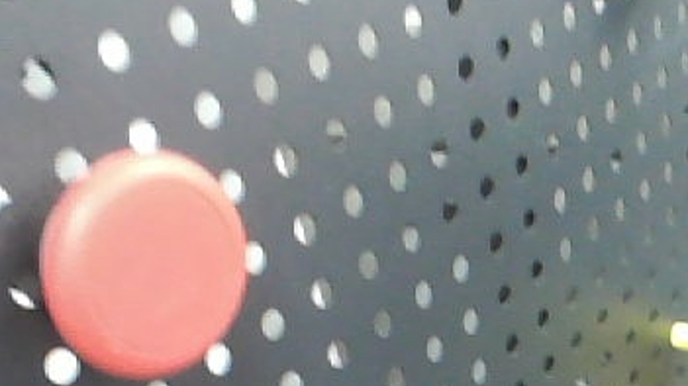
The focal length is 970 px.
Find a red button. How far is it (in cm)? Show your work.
Pixel: (144, 265)
Endpoints: (65, 341), (222, 185)
Size in the image = sqrt((222 - 65)^2 + (341 - 185)^2) = 221 px
Real size ≈ 4.0 cm
Depth = focal length * real size / size in the image = 970 * 4.0 / 221 = 17.6 cm
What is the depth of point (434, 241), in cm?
25.1
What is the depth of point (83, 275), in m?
0.163
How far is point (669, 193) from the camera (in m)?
0.338
